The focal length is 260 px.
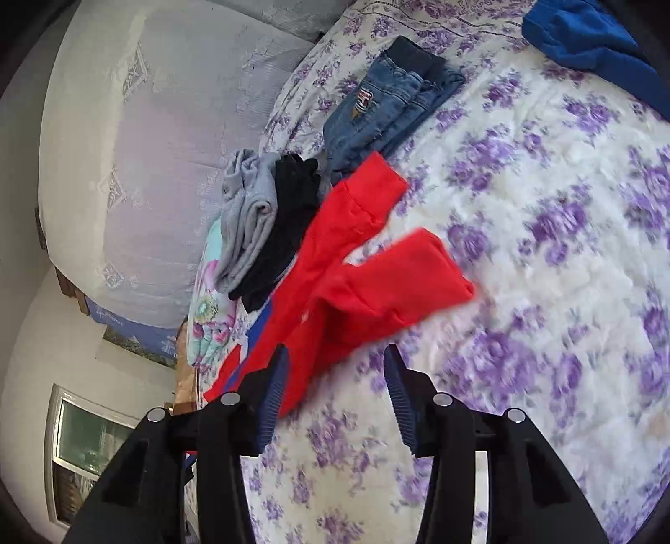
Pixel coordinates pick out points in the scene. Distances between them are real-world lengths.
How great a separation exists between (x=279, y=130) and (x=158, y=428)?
0.664 m

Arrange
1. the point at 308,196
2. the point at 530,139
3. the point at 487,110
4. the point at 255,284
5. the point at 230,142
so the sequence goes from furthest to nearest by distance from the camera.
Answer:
the point at 230,142 > the point at 255,284 > the point at 308,196 > the point at 487,110 > the point at 530,139

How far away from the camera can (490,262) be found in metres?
0.148

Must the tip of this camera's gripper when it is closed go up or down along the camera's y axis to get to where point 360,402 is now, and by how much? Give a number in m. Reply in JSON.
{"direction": "down", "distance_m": 0.062}

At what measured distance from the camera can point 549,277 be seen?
10.8 centimetres

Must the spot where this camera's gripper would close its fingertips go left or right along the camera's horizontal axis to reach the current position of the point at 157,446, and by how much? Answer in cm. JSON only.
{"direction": "left", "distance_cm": 5.1}

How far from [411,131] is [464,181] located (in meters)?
0.129

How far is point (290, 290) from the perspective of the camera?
1.095ft

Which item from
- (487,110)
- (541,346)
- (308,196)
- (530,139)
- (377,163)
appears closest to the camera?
(541,346)

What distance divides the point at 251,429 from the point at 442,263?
0.142 meters

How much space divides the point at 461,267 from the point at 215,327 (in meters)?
0.601

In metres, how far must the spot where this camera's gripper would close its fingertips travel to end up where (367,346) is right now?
0.096

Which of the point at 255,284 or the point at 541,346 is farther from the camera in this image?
the point at 255,284

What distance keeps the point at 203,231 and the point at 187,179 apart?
214 mm

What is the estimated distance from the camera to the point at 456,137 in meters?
0.205

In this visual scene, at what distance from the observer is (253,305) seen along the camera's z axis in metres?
0.516

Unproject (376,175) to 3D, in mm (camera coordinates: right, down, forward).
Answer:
(44, -121, 263)

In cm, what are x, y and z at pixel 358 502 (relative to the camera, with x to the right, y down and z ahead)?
(1.8, 17.6, 15.4)

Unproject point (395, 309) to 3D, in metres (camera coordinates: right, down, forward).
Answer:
(0.043, 0.017, 0.183)

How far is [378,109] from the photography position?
10.07 inches

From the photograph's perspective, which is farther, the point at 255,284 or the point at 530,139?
the point at 255,284

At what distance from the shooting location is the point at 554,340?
96 millimetres

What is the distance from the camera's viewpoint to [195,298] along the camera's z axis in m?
0.750

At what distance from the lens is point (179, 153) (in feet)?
2.008

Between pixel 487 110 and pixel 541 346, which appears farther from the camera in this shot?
pixel 487 110

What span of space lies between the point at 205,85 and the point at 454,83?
60.3cm

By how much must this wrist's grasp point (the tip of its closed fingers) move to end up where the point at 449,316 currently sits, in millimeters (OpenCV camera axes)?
(76, -16, 35)
